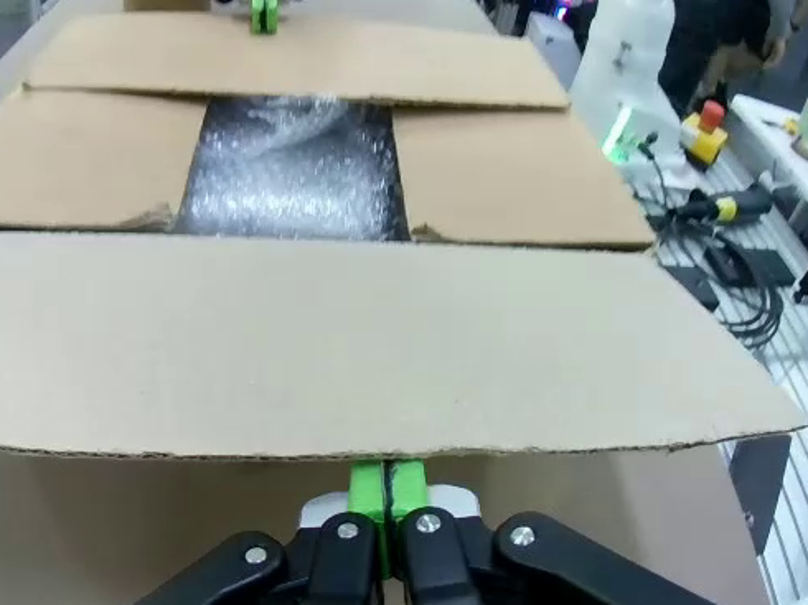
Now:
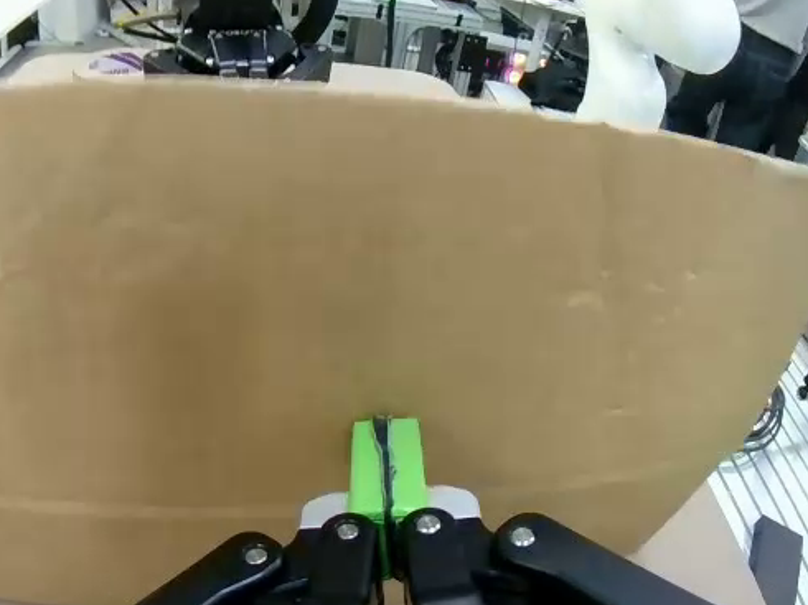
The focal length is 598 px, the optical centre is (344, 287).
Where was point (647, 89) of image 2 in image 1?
[655, 6]
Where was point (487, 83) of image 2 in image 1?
[533, 17]
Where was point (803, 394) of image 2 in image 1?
[798, 298]
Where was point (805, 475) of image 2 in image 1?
[802, 386]
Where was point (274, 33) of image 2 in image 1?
out of view
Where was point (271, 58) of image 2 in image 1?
out of view
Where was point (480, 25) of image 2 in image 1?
out of view
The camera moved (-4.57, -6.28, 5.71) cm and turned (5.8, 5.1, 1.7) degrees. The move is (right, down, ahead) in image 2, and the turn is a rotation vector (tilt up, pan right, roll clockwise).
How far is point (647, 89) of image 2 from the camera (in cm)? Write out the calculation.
In image 1: (655, 6)
Lens distortion: too large to triangulate
Estimated depth: about 64.7 cm
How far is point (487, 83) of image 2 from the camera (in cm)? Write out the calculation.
In image 1: (533, 17)
Lens distortion: too large to triangulate
Estimated depth: about 208.4 cm
